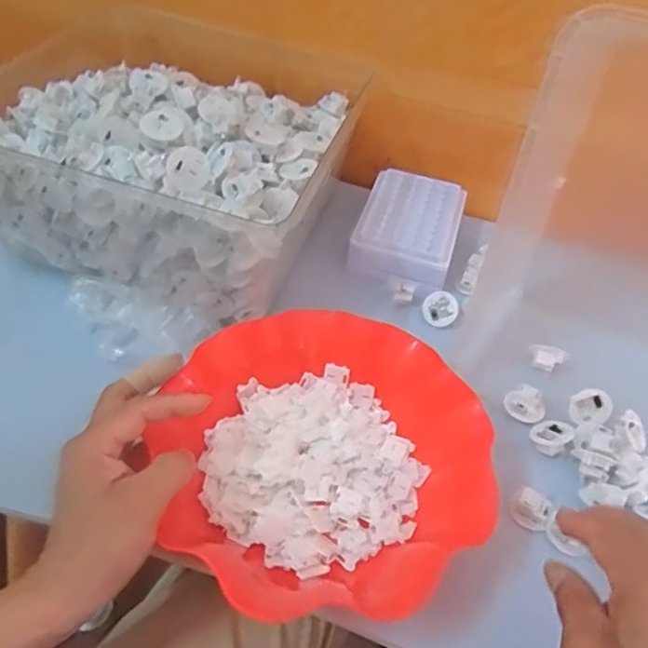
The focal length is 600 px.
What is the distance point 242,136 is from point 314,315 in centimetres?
16.4

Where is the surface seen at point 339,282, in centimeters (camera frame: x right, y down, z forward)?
(1.8, -4.8, 69.7)

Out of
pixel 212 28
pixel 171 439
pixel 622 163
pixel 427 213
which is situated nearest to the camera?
pixel 171 439

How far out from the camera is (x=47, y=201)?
1.571ft

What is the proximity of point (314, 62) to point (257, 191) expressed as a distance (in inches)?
11.16

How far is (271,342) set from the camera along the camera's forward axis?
472mm

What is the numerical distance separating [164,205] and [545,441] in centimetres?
34.5

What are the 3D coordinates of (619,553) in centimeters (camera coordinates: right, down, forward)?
(14.0, 10.9, 28.3)

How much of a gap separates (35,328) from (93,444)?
0.990ft

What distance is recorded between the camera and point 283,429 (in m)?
0.446

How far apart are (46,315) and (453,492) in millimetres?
443

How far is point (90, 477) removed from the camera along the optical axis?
0.345 meters

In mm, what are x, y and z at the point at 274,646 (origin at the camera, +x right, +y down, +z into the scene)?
(-36, 232, 429)

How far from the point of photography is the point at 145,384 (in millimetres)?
400

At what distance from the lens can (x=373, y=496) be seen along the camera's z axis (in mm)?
428

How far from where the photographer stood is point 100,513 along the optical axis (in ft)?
1.088

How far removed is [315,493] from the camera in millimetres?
421

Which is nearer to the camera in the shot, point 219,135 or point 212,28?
point 219,135

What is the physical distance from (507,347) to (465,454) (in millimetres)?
170

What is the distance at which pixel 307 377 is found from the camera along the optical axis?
480 mm

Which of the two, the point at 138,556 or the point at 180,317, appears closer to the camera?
the point at 138,556

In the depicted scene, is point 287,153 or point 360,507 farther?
point 287,153

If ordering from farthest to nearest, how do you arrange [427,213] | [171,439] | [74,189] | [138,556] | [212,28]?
[212,28], [427,213], [74,189], [171,439], [138,556]
